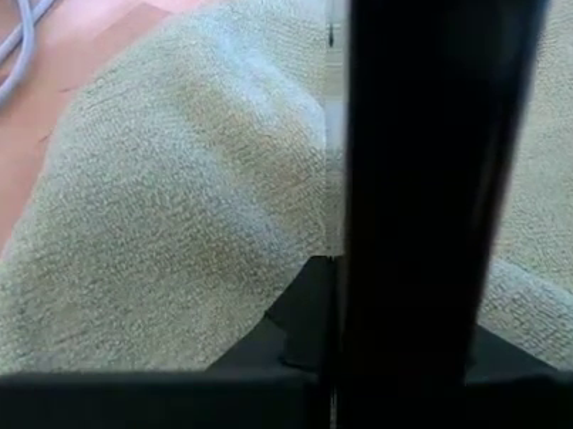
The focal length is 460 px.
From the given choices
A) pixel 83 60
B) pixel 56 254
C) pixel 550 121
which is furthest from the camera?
pixel 83 60

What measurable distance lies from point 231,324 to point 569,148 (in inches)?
5.27

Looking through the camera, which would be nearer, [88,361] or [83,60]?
[88,361]

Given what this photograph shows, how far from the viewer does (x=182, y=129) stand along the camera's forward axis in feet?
0.518

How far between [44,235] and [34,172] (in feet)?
0.141

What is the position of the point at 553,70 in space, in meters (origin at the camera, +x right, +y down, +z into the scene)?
(0.107, -0.058, 0.177)

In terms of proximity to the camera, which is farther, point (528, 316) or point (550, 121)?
point (550, 121)

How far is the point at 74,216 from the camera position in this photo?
14.2 cm

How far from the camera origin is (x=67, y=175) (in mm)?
148

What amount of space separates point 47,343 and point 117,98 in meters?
0.086

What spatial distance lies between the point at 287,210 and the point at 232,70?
66 mm

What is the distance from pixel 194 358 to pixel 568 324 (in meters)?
0.102

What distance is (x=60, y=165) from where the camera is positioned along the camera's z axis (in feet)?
0.496

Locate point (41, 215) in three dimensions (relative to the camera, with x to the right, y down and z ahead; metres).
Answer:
(-0.074, 0.000, 0.142)

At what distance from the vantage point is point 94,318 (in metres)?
0.131

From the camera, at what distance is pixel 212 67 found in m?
0.174

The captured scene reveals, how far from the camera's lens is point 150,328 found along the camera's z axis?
0.426ft

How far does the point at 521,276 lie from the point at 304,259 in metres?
0.064

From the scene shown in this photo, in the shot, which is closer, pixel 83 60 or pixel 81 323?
pixel 81 323

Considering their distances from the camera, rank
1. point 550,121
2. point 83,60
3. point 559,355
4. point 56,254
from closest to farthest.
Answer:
1. point 559,355
2. point 56,254
3. point 550,121
4. point 83,60

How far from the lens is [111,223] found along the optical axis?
141 mm

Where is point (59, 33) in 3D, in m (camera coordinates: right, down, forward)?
(-0.105, -0.084, 0.215)

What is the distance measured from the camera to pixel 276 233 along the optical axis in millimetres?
139
